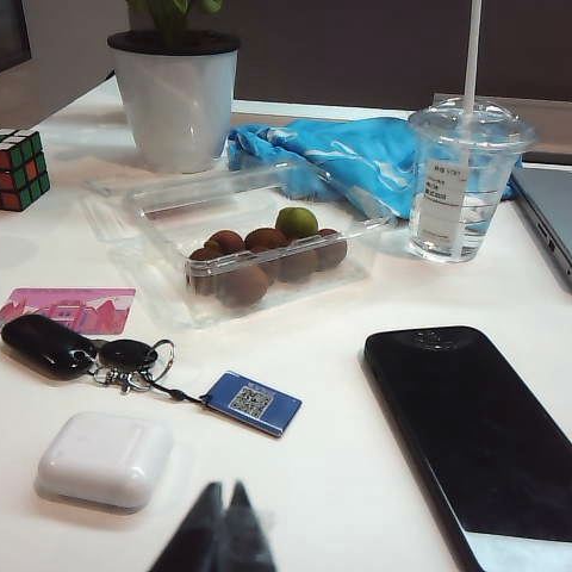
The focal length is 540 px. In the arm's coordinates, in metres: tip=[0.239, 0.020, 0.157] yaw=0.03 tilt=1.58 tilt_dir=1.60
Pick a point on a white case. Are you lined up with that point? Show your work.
White case: at (104, 458)
Going straight down, the gripper lands: below the picture
Gap right in the picture ≈ -0.067 m
Gap up in the picture ≈ 0.114 m
Picture right, in the arm's axes = (cos(yaw), sin(yaw)) = (cos(0.03), sin(0.03)) = (1.000, 0.030)
Picture up, in the arm's axes = (-sin(yaw), cos(yaw)) = (-0.030, 1.000)
Move = gap right * picture right + gap up * picture up = -0.067 * (1.000, 0.030) + 0.114 * (-0.030, 1.000) = (-0.070, 0.112) m
Goal = tip + move = (0.239, 0.020) + (-0.070, 0.112) = (0.169, 0.132) m
Distance to move = sqrt((-0.070)^2 + 0.112^2) = 0.132 m
Lined up (within 0.02 m)? 0.132 >= 0.02, so no
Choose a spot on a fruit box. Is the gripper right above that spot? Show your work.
Fruit box: at (257, 238)
Going straight down, the gripper lands: below the picture
Gap right in the picture ≈ -0.005 m
Gap up in the picture ≈ 0.318 m
Picture right, in the arm's axes = (cos(yaw), sin(yaw)) = (cos(0.03), sin(0.03)) = (1.000, 0.030)
Picture up, in the arm's axes = (-sin(yaw), cos(yaw)) = (-0.030, 1.000)
Move = gap right * picture right + gap up * picture up = -0.005 * (1.000, 0.030) + 0.318 * (-0.030, 1.000) = (-0.015, 0.318) m
Goal = tip + move = (0.239, 0.020) + (-0.015, 0.318) = (0.224, 0.338) m
Distance to move = sqrt((-0.015)^2 + 0.318^2) = 0.318 m
Lined up (within 0.02 m)? 0.318 >= 0.02, so no
